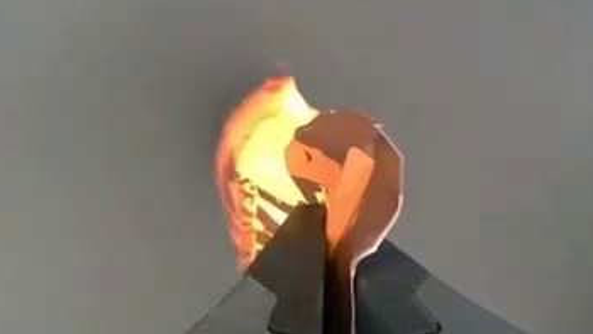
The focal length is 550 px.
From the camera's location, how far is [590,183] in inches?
10.18

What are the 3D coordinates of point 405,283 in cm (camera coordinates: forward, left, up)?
(7.5, -1.4, -1.5)

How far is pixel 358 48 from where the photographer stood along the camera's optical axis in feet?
0.706

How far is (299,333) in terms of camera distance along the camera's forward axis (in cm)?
6.2

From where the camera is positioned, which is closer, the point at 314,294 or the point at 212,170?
the point at 314,294

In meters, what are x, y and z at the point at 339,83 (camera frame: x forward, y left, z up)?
(0.217, -0.017, 0.033)

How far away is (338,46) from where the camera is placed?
0.698ft

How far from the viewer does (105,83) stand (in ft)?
0.637

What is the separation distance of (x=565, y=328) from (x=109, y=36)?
247 mm

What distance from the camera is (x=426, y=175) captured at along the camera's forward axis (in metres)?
0.236

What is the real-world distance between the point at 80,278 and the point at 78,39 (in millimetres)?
90

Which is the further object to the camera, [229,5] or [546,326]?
[546,326]

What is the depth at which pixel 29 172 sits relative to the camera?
0.194 meters

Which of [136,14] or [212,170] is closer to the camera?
[136,14]

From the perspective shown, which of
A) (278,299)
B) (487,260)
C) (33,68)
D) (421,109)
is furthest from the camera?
(487,260)

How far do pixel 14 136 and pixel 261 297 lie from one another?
0.157 metres

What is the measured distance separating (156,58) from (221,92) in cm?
2.7

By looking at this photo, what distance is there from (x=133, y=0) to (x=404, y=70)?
0.108m

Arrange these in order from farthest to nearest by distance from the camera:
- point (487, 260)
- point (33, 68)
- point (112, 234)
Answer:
1. point (487, 260)
2. point (112, 234)
3. point (33, 68)

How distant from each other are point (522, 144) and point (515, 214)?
0.032m

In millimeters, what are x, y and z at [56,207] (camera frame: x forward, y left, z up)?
(200, 89, -15)

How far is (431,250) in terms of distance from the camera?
0.804ft

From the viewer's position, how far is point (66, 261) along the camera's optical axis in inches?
8.10
